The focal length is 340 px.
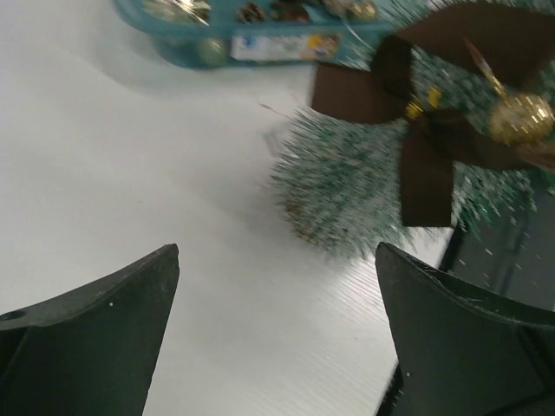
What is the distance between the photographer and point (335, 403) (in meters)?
0.308

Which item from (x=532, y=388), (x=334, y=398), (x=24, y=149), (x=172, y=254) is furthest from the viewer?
(x=24, y=149)

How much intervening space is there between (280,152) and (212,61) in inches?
5.50

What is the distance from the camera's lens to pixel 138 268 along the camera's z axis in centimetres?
11.3

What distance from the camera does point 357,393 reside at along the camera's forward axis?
313mm

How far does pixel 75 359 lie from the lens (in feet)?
0.244

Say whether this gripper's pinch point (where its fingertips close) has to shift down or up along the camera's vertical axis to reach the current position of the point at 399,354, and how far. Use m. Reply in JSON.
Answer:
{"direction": "down", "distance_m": 0.035}

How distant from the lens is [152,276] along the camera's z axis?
0.118m

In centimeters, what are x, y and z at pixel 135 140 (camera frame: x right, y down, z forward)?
(-16.1, -7.8, 37.6)

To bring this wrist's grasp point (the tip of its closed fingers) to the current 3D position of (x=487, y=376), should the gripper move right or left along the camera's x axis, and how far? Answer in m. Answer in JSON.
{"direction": "right", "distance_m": 0.045}

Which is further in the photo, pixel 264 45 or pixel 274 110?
pixel 274 110

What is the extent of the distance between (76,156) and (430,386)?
38.6 cm

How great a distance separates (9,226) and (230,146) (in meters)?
0.233

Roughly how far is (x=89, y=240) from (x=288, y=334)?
0.214 m

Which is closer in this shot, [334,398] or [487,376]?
[487,376]

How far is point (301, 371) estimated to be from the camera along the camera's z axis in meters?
0.313

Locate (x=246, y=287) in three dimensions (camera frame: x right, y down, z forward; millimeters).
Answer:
(-33, 76, 334)

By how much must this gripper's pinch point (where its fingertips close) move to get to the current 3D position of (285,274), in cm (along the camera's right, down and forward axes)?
(0.7, 4.7, 19.5)

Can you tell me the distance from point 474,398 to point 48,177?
0.400m

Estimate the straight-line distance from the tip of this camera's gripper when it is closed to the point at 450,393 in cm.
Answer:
8.3

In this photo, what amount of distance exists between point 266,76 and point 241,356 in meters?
0.331

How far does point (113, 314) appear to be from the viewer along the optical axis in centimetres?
9.1

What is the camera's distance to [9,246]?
1.041 feet

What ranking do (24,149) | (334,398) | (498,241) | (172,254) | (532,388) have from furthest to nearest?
(498,241) → (24,149) → (334,398) → (172,254) → (532,388)

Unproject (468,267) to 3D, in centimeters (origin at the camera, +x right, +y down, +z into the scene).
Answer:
(20.9, 6.3, 37.4)

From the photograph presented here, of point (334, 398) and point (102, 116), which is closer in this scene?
point (334, 398)

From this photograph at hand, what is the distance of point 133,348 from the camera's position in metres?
0.103
